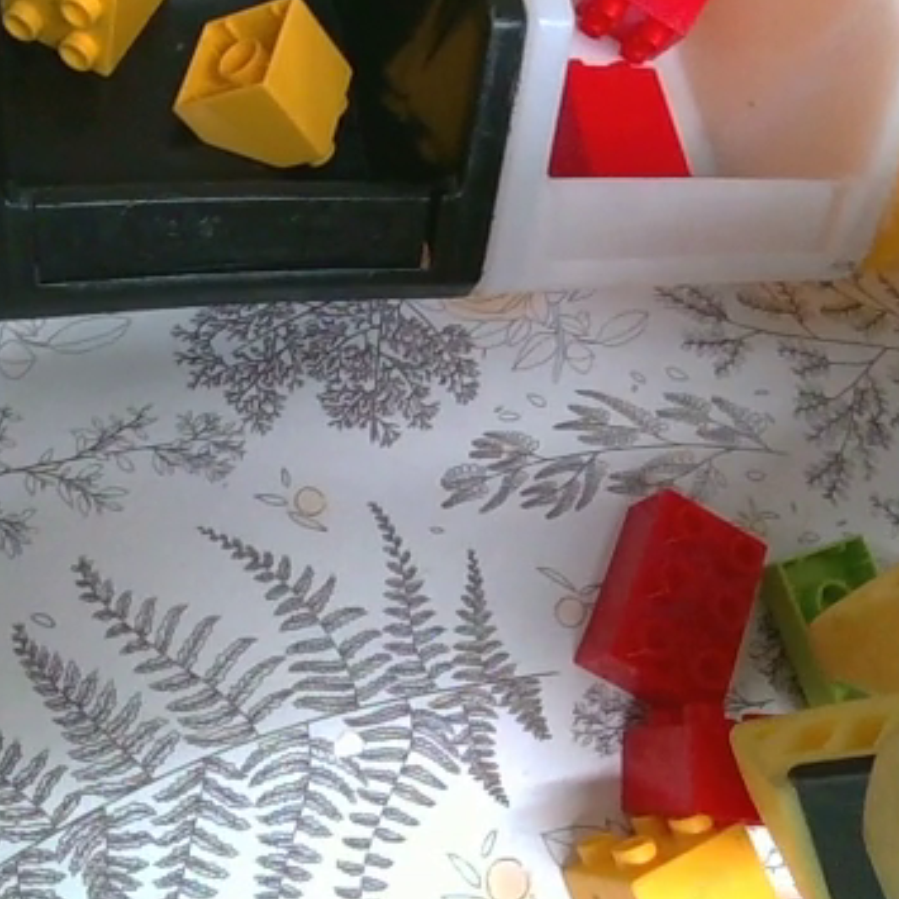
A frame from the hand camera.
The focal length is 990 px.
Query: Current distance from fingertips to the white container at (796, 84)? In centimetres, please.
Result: 26.5 centimetres.
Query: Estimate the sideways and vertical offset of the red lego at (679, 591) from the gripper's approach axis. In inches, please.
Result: Right 3.0 inches; down 2.7 inches.
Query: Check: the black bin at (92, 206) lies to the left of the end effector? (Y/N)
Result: Y.
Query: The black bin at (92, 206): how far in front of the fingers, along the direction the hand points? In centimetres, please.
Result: 13.5 centimetres.
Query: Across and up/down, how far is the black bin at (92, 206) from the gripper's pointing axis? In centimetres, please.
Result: Left 5.8 centimetres; up 2.3 centimetres.
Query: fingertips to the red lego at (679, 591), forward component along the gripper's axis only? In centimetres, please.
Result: 12.8 centimetres.
